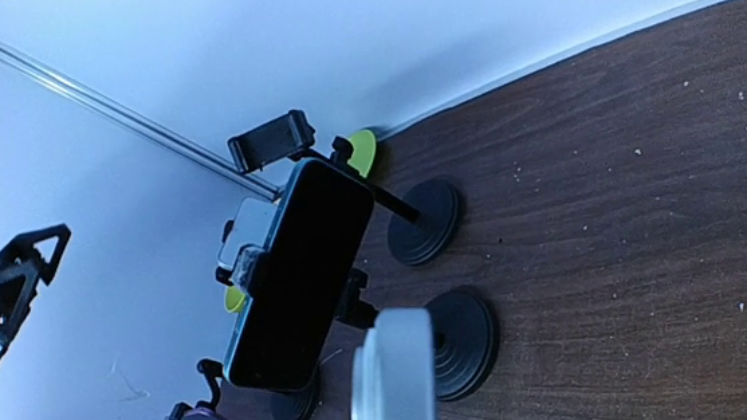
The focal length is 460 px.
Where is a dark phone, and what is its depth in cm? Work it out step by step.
Location: (322, 216)
Edge pixels: (260, 388), (339, 171)
Size in pixels = √((339 - 260)² + (388 - 171)²) = 231 px
Actual size ≈ 14.5 cm
Depth = focal length · actual size / size in pixels = 460 · 14.5 / 231 = 28.9 cm
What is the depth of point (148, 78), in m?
0.707
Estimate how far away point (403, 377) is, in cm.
7.0
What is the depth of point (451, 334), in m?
0.431
